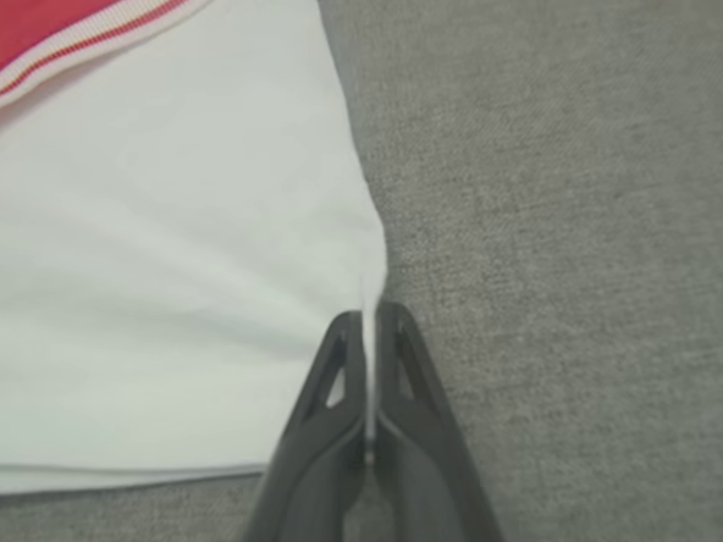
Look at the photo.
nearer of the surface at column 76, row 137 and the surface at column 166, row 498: surface at column 166, row 498
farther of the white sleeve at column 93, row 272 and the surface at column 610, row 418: white sleeve at column 93, row 272
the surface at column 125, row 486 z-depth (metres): 0.10
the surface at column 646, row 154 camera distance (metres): 0.11
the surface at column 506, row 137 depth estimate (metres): 0.11
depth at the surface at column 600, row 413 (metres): 0.09
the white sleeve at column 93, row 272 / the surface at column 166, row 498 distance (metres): 0.05
